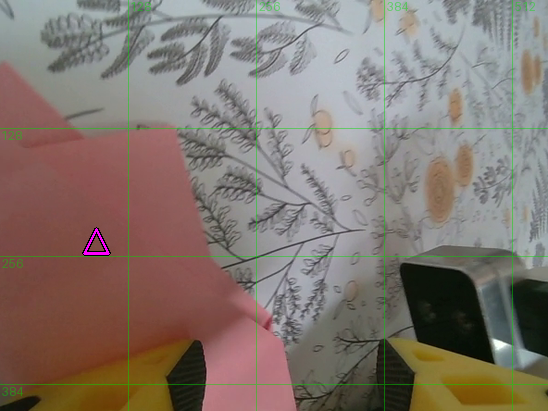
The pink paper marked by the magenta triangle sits 5.5 centimeters from the gripper's fingertips.
